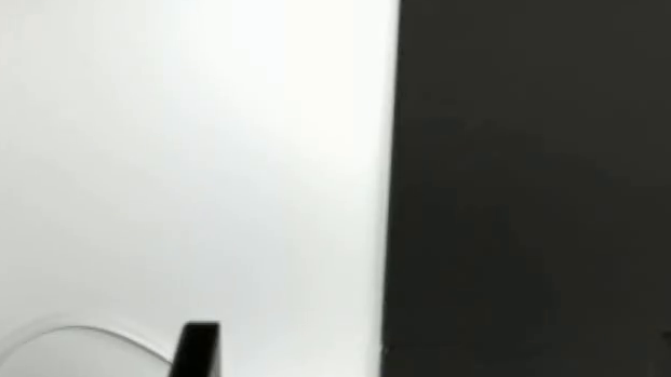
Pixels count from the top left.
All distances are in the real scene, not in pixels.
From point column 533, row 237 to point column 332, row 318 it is 18.2cm.
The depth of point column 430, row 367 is 71.1cm.
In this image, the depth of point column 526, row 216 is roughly 66.4cm.
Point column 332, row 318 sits 68.3cm from the camera.
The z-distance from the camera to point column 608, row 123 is 64.3cm.
